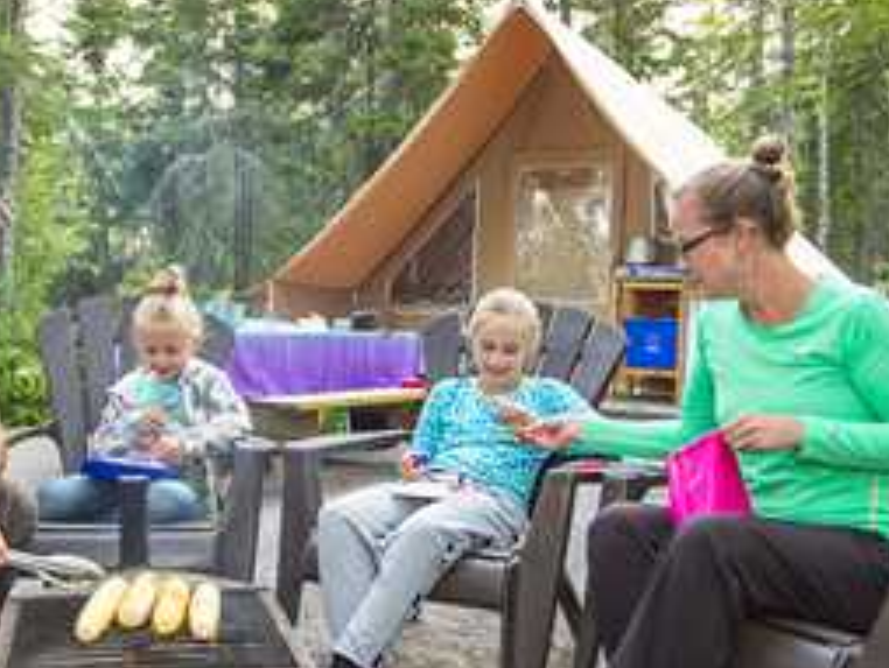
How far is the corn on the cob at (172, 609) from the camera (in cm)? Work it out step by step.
Opposite edges: (175, 575), (165, 637)
Actual size ≈ 10.8 cm
Apparent size = sqrt((175 - 165)^2 + (637 - 575)^2) = 63 px
Focal length ≈ 1030 px
Depth = focal length * actual size / apparent size = 1030 * 10.8 / 63 = 176.6 cm
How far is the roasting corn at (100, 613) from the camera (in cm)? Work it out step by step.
Opposite edges: (112, 575), (86, 643)
Actual size ≈ 12.7 cm
Apparent size = sqrt((112 - 86)^2 + (643 - 575)^2) = 73 px
Depth = focal length * actual size / apparent size = 1030 * 12.7 / 73 = 179.2 cm
